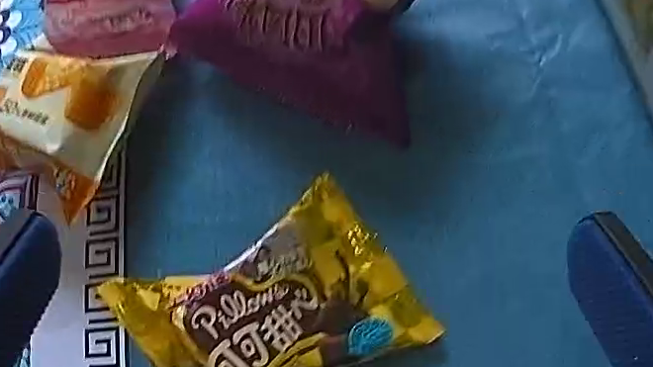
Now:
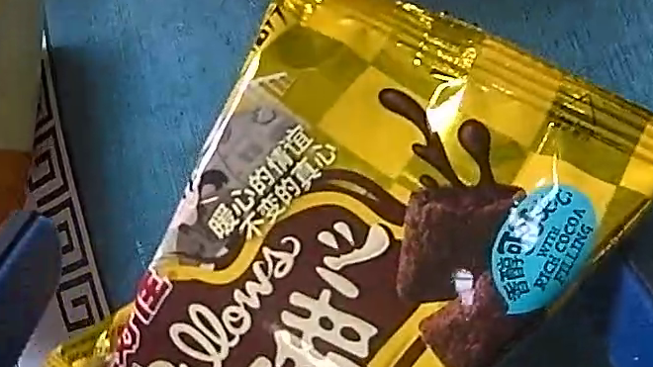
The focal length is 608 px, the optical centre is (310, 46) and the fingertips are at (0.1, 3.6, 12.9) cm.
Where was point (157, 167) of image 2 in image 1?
[185, 228]
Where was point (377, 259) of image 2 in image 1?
[312, 309]
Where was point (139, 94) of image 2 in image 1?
[185, 188]
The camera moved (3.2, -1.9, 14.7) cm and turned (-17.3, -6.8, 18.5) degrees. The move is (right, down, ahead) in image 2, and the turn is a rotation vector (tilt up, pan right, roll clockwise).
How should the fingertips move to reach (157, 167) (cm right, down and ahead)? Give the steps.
In image 1: (185, 228)
Lens distortion: small
With the camera's turn undone = (185, 228) rotated by (17.3, 6.8, -18.5) degrees = (294, 58)
Disparity in x = 294 - 157 = 137 px
Pixels from centre = 294 - 310 = -16 px
Depth = (focal length · move right - pixels from centre · move ahead) / disparity = (608 · 3.2 - (-16) · 14.7) / 137 = (1945.6 - (-235.2)) / 137 = 2180.8 / 137 = 15.9 cm
Right of the camera ≈ -4.1 cm
Down from the camera ≈ 3.3 cm
From the fingertips = (right, down, depth) - fingertips = (-4.1, 3.3, 15.9) - (0.1, 3.6, 12.9) = (-4.2, -0.3, 3.0) cm
Is that point where the fingertips would close? no
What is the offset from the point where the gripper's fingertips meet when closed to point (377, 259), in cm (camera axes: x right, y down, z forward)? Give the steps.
In image 1: (312, 309)
Lens distortion: too large to triangulate
Depth by eye ≈ 9.0 cm
Right of the camera ≈ 1.0 cm
Down from the camera ≈ 3.3 cm
From the fingertips = (right, down, depth) - fingertips = (1.0, 3.3, 9.0) - (0.1, 3.6, 12.9) = (0.9, -0.3, -3.9) cm
Is that point where the fingertips would close? maybe
